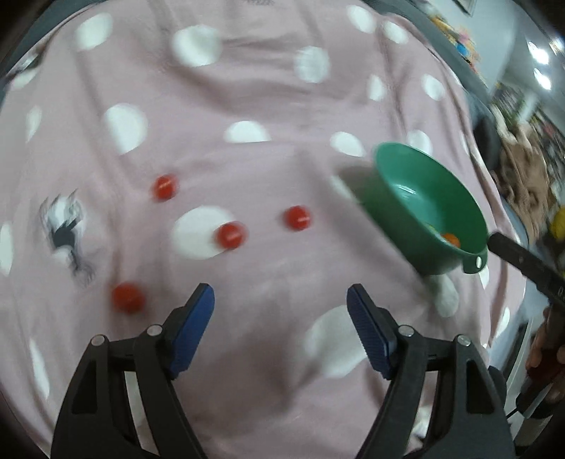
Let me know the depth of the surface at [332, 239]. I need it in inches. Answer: 9.3 in
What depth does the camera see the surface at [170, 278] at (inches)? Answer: 7.4 in
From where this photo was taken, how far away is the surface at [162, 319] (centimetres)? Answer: 16.1 cm
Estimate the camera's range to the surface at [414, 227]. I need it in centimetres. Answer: 18.3 cm
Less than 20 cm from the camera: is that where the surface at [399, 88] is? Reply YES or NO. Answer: NO
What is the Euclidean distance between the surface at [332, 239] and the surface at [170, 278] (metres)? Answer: 0.176 m
